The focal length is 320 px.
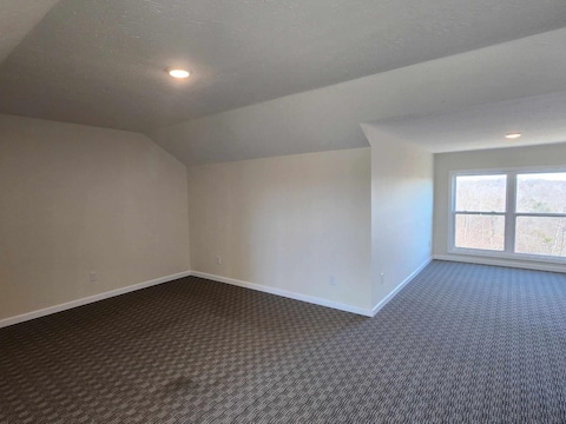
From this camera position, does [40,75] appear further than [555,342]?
No

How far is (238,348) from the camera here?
9.49 feet

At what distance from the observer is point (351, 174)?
369cm

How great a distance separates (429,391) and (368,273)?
148cm

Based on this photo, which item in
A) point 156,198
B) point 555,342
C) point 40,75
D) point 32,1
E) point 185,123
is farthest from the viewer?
point 156,198

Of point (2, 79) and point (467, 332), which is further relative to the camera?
point (467, 332)

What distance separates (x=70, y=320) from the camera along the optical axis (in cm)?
345

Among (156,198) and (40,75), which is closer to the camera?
(40,75)

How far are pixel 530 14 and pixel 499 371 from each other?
2405mm

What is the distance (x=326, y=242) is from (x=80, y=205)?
314 centimetres

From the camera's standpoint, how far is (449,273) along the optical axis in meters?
5.42

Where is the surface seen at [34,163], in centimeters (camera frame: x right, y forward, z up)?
(-285, 349, 56)

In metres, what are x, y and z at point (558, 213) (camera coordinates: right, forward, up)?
(4.48, 5.55, -0.03)

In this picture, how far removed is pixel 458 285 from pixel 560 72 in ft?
10.8

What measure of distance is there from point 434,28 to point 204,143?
313 centimetres

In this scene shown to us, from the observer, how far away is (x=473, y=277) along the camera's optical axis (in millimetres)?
5198

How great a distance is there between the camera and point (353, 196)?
370cm

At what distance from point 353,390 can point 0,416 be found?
7.71 ft

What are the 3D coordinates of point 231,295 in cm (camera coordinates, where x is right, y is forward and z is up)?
(-72, 438, -115)

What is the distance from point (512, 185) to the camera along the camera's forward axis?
585 centimetres

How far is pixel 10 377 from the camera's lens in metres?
2.37

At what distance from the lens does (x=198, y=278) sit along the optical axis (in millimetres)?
5188

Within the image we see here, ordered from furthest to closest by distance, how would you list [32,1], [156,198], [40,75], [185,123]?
[156,198]
[185,123]
[40,75]
[32,1]
